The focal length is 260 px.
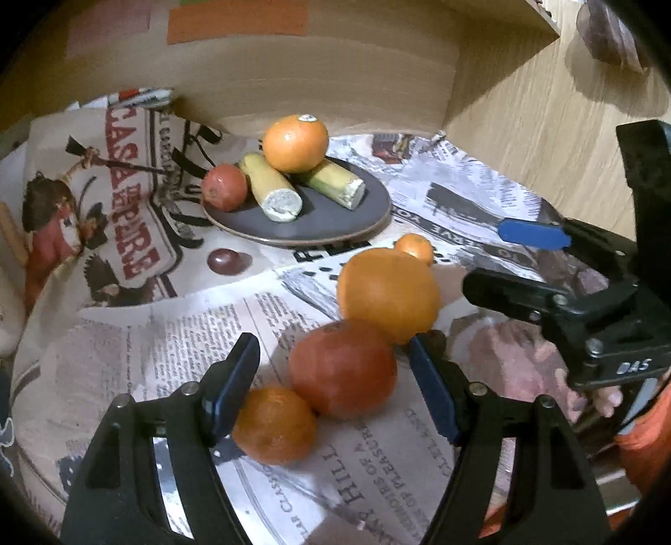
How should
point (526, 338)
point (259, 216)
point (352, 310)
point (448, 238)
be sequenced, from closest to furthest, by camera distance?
point (352, 310) < point (526, 338) < point (259, 216) < point (448, 238)

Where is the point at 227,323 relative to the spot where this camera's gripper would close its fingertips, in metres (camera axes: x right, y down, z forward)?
(-0.068, -0.001, 0.020)

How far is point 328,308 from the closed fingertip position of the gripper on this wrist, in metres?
0.042

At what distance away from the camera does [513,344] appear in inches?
6.04

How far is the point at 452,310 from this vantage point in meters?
0.178

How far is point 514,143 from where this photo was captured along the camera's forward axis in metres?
0.320

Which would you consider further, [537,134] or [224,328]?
[537,134]

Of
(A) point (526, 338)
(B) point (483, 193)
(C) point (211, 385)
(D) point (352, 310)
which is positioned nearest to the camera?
(C) point (211, 385)

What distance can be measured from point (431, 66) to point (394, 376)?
0.524m

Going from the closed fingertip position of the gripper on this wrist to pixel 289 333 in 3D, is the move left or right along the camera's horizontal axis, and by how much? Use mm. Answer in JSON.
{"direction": "left", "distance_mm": 28}

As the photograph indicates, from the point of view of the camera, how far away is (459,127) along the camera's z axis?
1.374 feet

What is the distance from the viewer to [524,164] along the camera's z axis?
0.319 metres

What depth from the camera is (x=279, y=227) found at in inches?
8.61

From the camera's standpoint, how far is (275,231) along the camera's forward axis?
21.2cm

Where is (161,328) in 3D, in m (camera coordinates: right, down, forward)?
(-0.114, 0.039, 0.138)

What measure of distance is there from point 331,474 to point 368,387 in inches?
1.91

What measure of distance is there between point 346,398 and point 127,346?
0.453 ft

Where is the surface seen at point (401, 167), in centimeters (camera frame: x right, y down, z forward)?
(11.1, -17.2, 40.0)

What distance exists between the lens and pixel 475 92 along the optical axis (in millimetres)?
350

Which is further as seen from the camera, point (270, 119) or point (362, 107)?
point (362, 107)

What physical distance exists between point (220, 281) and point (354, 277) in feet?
0.341

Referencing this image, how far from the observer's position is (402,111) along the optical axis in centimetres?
41.4

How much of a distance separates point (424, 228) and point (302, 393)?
0.217m

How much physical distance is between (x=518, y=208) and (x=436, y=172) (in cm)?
16.2

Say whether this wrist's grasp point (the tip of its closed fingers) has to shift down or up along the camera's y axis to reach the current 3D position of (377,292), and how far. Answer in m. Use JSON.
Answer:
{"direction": "up", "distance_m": 0.023}

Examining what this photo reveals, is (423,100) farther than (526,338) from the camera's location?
Yes

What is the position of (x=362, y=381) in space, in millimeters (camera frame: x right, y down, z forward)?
(11, 45, 98)
